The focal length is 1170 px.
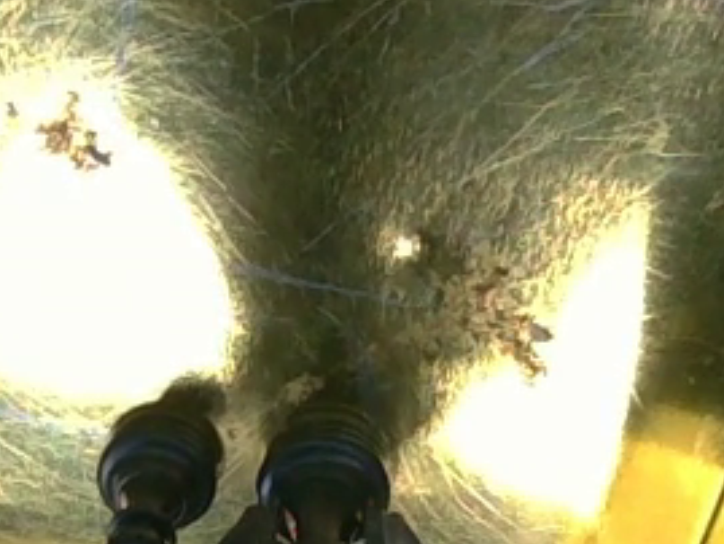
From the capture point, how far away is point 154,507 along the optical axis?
143 millimetres

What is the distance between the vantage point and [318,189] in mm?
141

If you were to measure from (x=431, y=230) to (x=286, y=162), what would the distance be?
1.9 cm

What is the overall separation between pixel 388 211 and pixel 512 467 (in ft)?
0.133

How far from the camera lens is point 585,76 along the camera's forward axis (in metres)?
0.135

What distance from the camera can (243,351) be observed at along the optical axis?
150 mm

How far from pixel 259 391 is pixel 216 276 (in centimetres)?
1.7

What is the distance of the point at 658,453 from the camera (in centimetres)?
15.5

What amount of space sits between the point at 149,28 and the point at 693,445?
0.286 feet

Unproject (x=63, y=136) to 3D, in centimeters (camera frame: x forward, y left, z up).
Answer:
(13.8, 3.5, 1.6)

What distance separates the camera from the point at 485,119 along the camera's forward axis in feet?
0.450

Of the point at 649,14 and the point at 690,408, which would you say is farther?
the point at 690,408

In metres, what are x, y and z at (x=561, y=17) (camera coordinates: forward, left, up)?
(0.133, -0.022, 0.028)

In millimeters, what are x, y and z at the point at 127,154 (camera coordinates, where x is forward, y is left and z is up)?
(139, 28, 14)

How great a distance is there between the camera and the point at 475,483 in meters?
0.158

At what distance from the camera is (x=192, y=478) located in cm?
14.8

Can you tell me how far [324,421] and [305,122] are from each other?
0.128 feet

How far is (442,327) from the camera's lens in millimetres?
148

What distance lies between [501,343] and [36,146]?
62 millimetres
